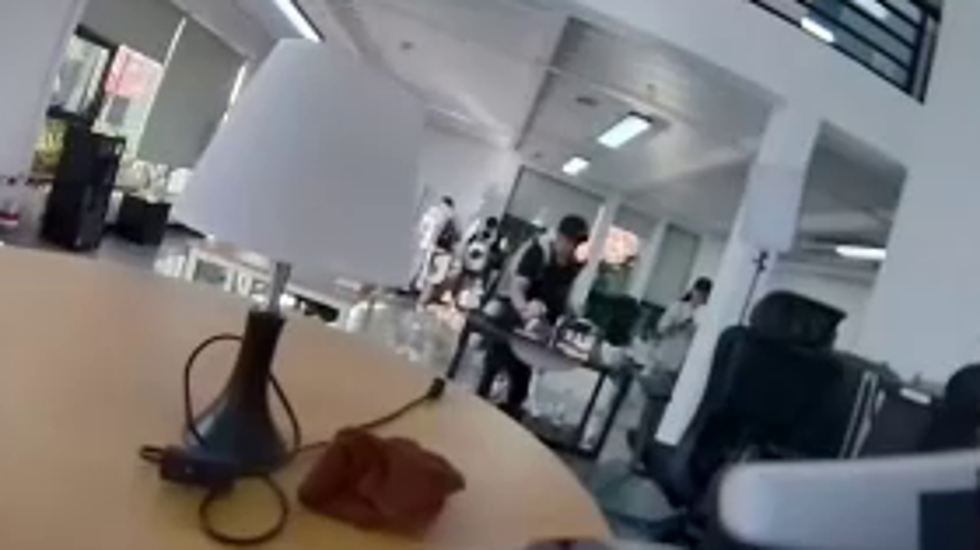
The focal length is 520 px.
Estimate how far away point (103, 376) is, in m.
0.428
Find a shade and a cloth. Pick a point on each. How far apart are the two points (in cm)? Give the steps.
Shade: pixel (306, 180), depth ≈ 35.1 cm
Cloth: pixel (386, 488), depth ≈ 39.7 cm
Gap in the image plane ≈ 24.1 cm
Depth gap = 39.7 − 35.1 = 4.6 cm
Total distance = √(gap in the image plane² + depth gap²) = √(24.1² + 4.6²) = 24.5 cm
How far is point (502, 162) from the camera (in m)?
4.765
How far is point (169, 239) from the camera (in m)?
4.297
